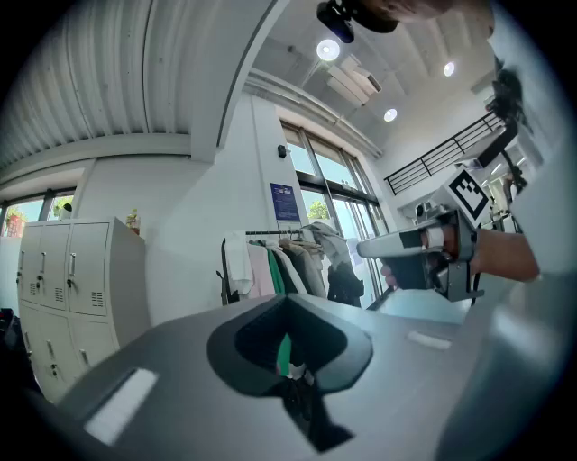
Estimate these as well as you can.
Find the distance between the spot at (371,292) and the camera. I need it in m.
Close to 2.573 m.
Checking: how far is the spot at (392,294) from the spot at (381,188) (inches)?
Looks like 147.9 in.
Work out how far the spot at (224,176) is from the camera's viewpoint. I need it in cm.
Depth: 121.6 cm.
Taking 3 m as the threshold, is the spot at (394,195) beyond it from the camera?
yep
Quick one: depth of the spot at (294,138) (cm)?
About 303.2 cm.
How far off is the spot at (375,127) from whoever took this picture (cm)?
Maybe 442.9 cm.
